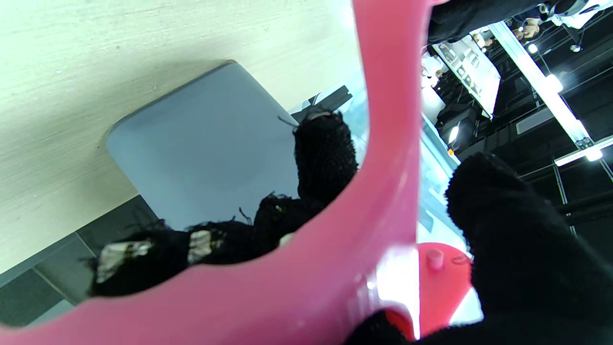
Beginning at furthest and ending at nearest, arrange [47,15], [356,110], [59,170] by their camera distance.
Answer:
1. [356,110]
2. [59,170]
3. [47,15]

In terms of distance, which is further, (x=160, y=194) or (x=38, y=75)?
(x=160, y=194)

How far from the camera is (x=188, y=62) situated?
0.713 feet

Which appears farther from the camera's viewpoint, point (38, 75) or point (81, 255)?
point (81, 255)

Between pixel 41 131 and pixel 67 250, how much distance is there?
12.66 inches

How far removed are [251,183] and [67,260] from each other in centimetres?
36.7

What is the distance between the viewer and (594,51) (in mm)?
2274

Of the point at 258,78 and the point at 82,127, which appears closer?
the point at 82,127

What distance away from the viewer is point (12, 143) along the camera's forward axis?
0.517 feet

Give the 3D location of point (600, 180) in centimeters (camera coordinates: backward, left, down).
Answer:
(-257.8, -304.4, 4.8)

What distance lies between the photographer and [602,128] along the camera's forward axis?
8.362 ft

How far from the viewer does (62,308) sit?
0.360 m

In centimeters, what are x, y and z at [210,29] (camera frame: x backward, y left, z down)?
(-20.3, 6.9, -11.4)

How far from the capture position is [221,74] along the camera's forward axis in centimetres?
23.9

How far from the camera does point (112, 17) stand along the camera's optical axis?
13.9 centimetres

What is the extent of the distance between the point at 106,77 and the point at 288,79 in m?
0.317

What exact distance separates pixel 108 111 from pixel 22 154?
59 millimetres

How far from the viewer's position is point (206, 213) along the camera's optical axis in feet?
0.665

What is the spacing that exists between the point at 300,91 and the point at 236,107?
376mm

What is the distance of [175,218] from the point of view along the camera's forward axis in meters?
0.206

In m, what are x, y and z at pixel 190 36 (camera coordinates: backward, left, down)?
(-0.194, 0.081, -0.104)

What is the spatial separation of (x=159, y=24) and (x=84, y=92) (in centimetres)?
6.5

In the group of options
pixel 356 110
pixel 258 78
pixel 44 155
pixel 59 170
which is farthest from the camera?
pixel 356 110
